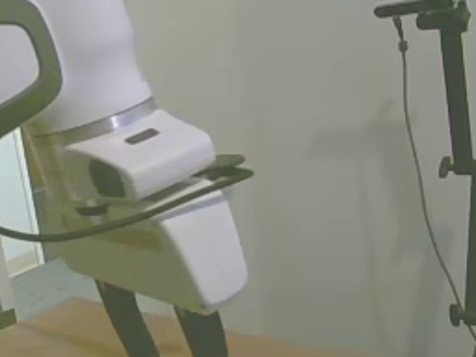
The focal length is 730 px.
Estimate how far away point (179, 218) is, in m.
0.427
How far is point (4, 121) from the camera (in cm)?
41.3
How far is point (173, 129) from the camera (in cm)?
45.8
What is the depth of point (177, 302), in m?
0.481
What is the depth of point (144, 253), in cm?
47.5
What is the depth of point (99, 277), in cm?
56.8
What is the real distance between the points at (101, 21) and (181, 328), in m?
0.205
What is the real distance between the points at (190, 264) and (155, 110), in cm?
11.4
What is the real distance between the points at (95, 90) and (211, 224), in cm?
10.9
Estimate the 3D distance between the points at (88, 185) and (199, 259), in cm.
8.6
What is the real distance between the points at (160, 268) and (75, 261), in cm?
13.0
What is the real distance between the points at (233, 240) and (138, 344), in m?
0.171
